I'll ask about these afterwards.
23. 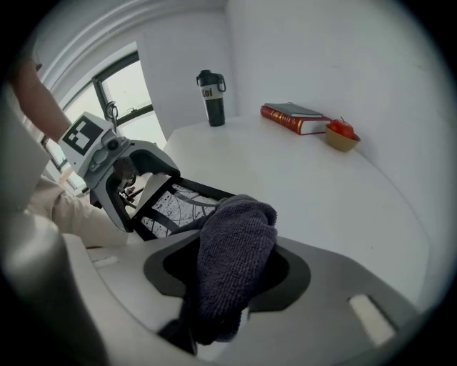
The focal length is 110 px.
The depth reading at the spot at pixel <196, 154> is 27.1 cm.
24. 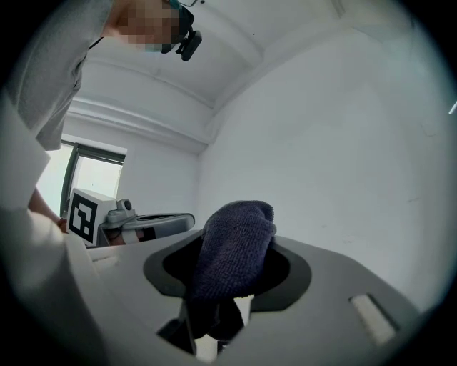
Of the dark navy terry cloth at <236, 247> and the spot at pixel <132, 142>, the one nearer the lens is the dark navy terry cloth at <236, 247>.
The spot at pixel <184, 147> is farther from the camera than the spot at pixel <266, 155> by 71.0 cm.
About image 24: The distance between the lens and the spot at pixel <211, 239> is 7.5 cm.
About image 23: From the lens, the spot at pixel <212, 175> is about 20.6 cm away.
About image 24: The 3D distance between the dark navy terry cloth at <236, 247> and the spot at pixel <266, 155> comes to 82.8 cm.
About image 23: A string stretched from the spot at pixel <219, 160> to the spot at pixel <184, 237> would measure 18.2 cm.
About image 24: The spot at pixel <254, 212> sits 8.9 cm from the camera.
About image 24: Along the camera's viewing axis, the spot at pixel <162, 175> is 132.9 cm out.
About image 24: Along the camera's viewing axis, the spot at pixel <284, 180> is 66.3 cm out.
